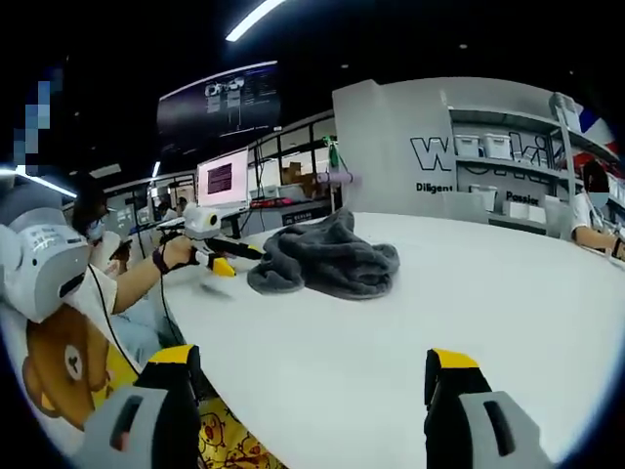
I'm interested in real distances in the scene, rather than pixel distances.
Point (x=446, y=149) and point (x=384, y=358) are 8.9ft apart.
Point (x=300, y=297) and point (x=322, y=125) are 12.9ft apart.
Point (x=428, y=208) and point (x=263, y=177) are 12.8ft apart.
